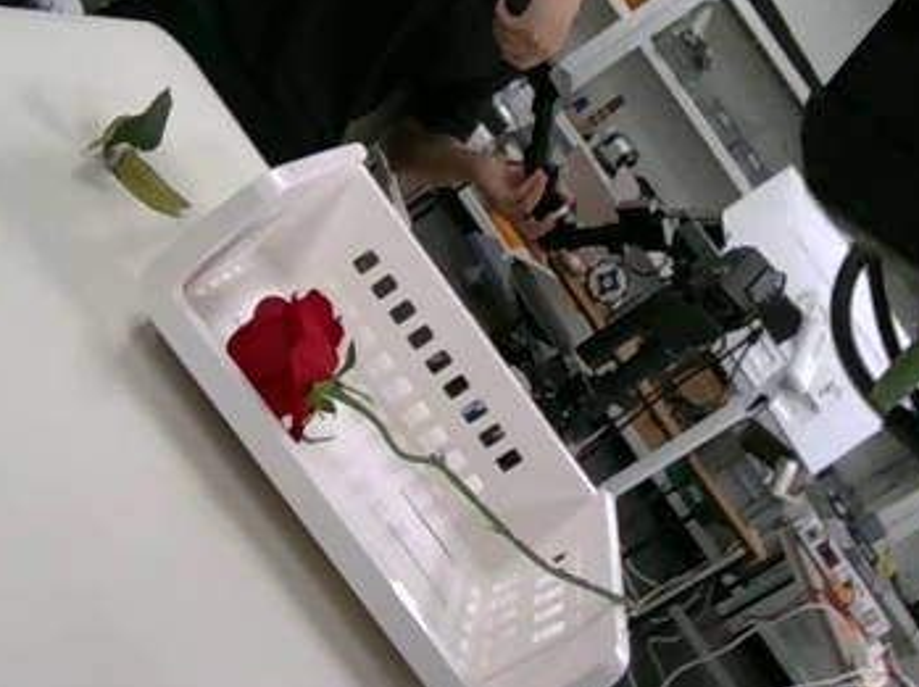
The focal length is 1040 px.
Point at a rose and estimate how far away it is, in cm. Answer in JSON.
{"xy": [285, 351], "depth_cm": 59.7}
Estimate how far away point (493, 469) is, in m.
0.842
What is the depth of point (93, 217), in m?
0.641
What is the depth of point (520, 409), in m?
0.841
